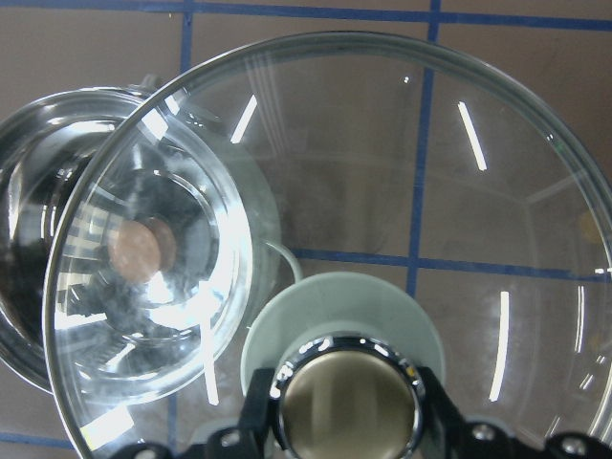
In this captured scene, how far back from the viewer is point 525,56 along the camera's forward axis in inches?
16.51

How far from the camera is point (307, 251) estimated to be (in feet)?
1.39

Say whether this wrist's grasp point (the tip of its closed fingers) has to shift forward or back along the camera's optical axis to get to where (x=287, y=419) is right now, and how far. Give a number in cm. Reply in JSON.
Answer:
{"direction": "back", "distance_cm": 3.1}

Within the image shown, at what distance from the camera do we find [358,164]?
404 millimetres

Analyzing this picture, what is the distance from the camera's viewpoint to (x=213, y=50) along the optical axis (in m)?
0.44

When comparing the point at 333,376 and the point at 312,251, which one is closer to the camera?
the point at 333,376

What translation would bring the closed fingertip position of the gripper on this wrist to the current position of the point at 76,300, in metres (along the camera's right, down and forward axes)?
(-0.111, -0.029, 0.028)

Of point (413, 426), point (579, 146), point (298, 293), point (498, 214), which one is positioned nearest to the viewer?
point (413, 426)

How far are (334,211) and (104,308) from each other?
0.748 feet

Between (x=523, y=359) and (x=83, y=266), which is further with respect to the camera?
(x=523, y=359)

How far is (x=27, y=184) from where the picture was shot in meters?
0.38

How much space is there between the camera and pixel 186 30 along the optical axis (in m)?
0.44

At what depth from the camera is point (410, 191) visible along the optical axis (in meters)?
0.43

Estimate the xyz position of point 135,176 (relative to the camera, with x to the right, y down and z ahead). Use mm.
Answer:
(-77, -22, 193)

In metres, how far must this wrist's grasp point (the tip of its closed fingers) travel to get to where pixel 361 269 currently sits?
0.29

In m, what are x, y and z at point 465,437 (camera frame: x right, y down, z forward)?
(0.038, 0.052, 0.109)

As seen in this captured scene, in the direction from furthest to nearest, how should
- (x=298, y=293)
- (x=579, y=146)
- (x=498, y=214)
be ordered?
(x=498, y=214)
(x=579, y=146)
(x=298, y=293)

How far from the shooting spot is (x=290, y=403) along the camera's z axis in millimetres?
129

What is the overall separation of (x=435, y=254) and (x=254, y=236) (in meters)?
0.23

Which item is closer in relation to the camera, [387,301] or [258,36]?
[387,301]

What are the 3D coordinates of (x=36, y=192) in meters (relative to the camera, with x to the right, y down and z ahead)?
(-0.241, -0.030, 0.386)

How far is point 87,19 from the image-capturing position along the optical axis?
1.469ft

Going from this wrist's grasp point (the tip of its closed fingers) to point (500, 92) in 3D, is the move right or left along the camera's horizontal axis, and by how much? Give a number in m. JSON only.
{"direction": "right", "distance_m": 0.064}

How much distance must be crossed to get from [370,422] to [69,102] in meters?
0.32

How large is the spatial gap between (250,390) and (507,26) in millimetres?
423

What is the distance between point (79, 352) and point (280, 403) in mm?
109

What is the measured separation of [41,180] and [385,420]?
1.231ft
